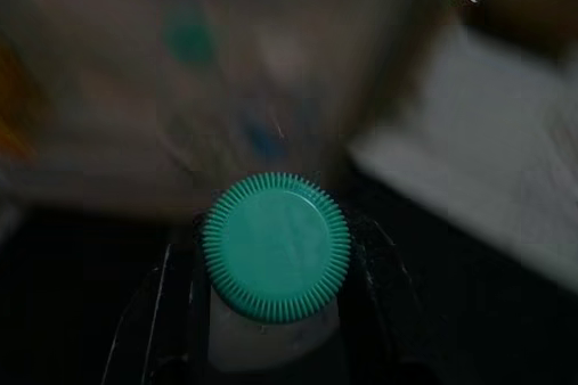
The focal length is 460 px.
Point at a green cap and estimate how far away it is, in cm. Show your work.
Pixel: (277, 245)
Opposite edges: (275, 173), (275, 322)
Apparent size = 322 − 173 = 149 px
Real size ≈ 3.0 cm
Distance from the camera = focal length × real size ÷ apparent size = 460 × 3.0 ÷ 149 = 9.3 cm
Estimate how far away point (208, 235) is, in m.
0.090
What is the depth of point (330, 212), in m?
0.089
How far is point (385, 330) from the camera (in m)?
0.071
